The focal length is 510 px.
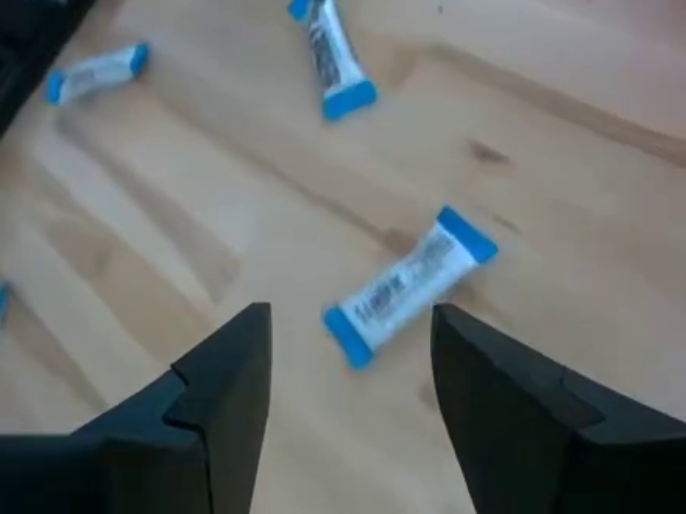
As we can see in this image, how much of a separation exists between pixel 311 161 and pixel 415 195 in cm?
7.2

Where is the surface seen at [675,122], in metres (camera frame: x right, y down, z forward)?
(0.163, -0.066, 0.255)

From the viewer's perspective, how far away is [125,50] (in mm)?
377

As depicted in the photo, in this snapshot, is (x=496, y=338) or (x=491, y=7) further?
(x=491, y=7)

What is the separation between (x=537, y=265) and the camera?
0.261 metres

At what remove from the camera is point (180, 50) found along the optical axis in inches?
14.90

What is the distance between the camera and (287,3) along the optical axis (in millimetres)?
353

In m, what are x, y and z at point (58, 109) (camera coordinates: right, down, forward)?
(-0.240, -0.124, 0.411)

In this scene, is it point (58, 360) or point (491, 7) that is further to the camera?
point (58, 360)

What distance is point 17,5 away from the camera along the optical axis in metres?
0.391

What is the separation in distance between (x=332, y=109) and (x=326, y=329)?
0.135m

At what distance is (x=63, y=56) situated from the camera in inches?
16.73

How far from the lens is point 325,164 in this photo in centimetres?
31.4

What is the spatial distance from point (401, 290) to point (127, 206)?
0.709ft

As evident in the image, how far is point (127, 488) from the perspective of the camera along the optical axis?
0.036 meters

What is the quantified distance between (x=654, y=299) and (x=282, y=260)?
19.3 centimetres

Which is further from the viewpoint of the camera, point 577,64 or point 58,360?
point 58,360

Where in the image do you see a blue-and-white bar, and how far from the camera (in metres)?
[410, 285], 0.265 metres
